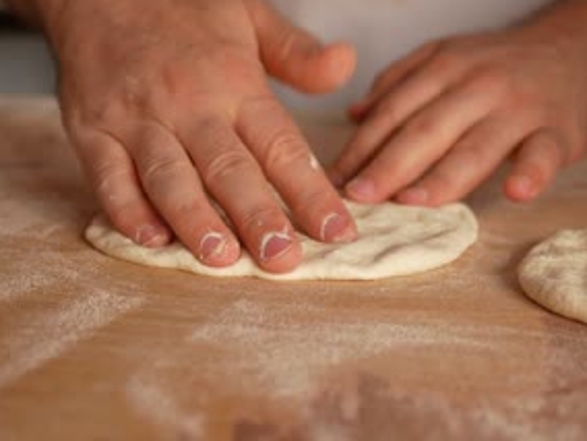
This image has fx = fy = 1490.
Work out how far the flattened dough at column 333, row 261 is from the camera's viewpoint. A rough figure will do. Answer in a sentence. The camera's distance to the flattened dough at column 333, row 261 comes out to 76 cm.
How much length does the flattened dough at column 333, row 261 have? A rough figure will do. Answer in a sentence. Lengthwise, the flattened dough at column 333, row 261 comes in at around 20 cm.
